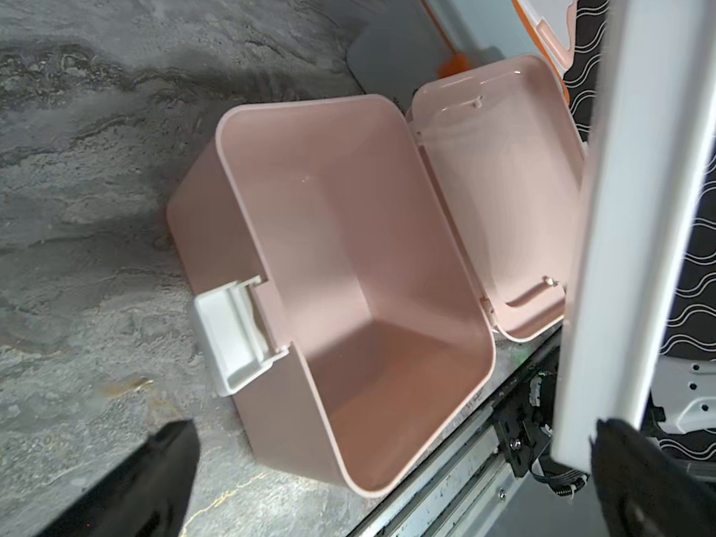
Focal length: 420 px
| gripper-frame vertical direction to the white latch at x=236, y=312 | down |
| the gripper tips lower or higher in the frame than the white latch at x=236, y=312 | lower |
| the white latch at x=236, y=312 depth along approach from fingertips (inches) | 3.9 |
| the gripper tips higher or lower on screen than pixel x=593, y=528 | higher |
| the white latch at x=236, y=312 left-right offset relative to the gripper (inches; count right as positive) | -3.1 |
